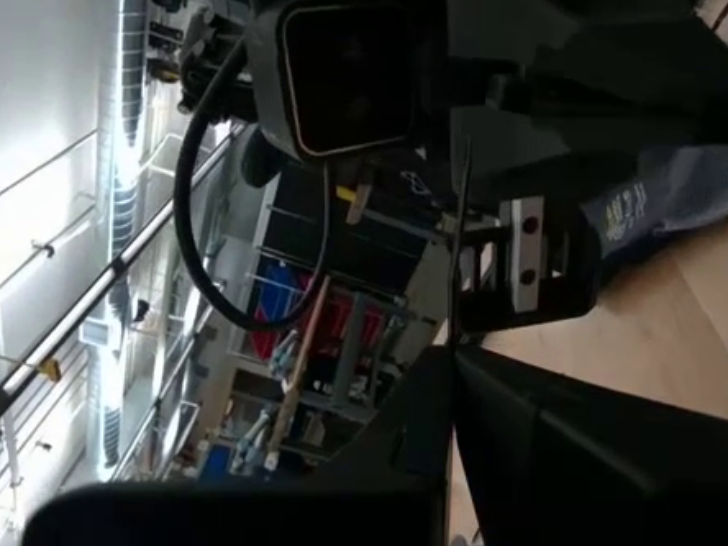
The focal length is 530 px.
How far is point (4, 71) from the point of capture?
3.295 metres

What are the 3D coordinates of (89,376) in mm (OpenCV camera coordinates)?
(-2540, 964, 5144)

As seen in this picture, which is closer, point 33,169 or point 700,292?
point 700,292

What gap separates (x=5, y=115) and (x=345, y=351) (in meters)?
2.651

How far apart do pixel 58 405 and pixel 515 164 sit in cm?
545.7

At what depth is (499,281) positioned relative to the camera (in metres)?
0.196

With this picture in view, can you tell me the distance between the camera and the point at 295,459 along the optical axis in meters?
3.975

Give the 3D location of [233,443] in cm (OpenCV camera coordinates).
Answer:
(-102.9, 136.4, 432.5)

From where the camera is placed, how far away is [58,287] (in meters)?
4.469

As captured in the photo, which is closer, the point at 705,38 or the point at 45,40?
the point at 705,38

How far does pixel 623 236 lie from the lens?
38.5 cm

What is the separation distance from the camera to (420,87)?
17.3cm

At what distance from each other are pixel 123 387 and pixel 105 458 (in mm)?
775

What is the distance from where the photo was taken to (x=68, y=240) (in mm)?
4396

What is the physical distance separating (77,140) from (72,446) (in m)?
2.904

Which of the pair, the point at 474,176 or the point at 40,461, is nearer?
the point at 474,176

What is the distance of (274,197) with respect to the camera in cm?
501.3
